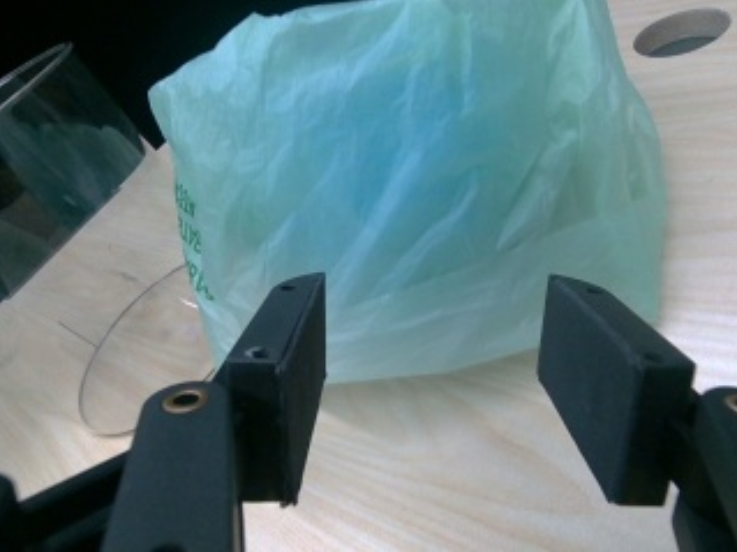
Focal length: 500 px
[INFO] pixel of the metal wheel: no metal wheel in this image
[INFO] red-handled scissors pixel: not found
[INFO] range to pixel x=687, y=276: 19.0 centimeters
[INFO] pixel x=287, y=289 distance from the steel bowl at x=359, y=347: not in this picture
